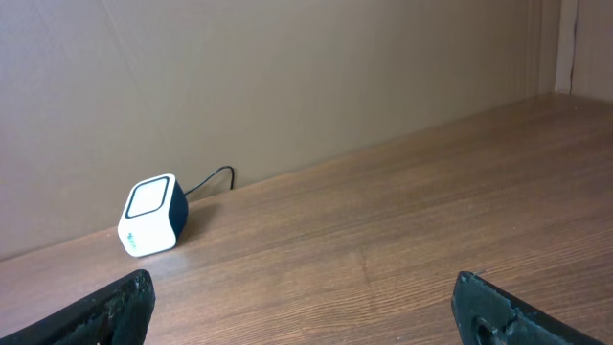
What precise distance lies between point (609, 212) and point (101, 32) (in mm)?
735

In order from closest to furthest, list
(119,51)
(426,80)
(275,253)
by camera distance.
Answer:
1. (275,253)
2. (119,51)
3. (426,80)

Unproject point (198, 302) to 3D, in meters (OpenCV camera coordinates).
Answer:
(-0.127, 0.159, 0.375)

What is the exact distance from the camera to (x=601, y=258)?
27.6 centimetres

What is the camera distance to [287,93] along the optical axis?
0.58 meters

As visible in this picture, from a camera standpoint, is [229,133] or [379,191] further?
[229,133]

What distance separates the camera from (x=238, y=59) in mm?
549

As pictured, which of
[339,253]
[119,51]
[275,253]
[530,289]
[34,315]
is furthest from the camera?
[119,51]

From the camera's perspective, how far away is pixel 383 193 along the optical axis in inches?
18.51

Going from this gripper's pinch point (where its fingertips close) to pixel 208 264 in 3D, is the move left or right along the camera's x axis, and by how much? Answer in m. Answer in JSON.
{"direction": "left", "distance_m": 0.134}

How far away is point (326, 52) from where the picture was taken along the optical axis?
0.56 m

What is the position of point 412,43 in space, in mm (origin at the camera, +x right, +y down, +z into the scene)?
(198, -232, 561)

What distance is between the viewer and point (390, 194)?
461mm

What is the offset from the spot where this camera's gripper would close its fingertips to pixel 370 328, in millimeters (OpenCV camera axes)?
(61, 107, 186)

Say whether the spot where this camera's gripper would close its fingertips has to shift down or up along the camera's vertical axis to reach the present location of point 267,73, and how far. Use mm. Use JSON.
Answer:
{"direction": "up", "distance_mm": 213}

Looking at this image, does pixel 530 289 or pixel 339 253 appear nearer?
pixel 530 289

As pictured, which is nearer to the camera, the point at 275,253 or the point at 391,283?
the point at 391,283

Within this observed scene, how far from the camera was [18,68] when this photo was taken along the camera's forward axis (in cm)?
52.7

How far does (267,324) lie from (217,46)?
44.8 cm

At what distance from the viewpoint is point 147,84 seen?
1.821 feet

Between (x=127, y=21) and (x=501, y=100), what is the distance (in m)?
0.71

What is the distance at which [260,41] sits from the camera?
0.54 meters

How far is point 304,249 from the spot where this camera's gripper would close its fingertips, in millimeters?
318

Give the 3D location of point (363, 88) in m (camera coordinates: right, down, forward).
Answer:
(0.114, -0.157, 0.589)

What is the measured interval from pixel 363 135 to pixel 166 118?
1.259 feet

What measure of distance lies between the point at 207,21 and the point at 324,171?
1.085 feet

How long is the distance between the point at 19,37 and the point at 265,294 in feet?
1.89
